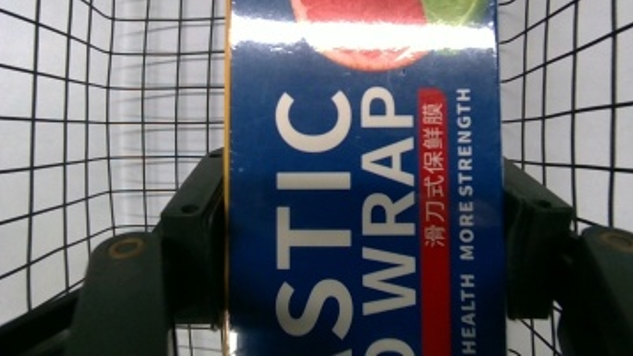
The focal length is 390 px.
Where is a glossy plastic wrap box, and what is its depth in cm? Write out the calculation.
Location: (365, 158)
Endpoints: (228, 143), (499, 143)
Size in the image = 499 - 228 = 271 px
True size: about 4.4 cm
Distance from the camera = focal length * true size / size in the image = 390 * 4.4 / 271 = 6.3 cm
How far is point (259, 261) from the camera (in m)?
0.061
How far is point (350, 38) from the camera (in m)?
0.063
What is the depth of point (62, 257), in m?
0.160
